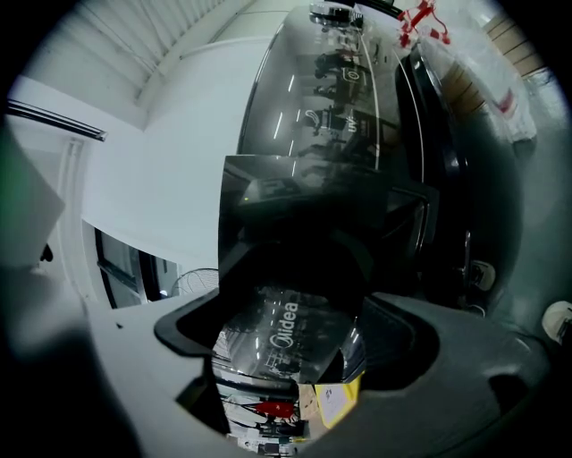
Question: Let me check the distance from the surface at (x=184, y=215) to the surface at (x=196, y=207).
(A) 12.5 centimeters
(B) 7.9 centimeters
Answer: (A) 12.5 centimeters

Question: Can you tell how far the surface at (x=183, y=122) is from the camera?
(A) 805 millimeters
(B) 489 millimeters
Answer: (A) 805 millimeters

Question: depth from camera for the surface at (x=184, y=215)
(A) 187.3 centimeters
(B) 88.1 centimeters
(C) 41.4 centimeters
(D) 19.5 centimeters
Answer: (B) 88.1 centimeters

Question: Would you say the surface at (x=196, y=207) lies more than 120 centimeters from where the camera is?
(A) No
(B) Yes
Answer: (A) No

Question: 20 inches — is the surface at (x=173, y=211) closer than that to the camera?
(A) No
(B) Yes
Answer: (A) No

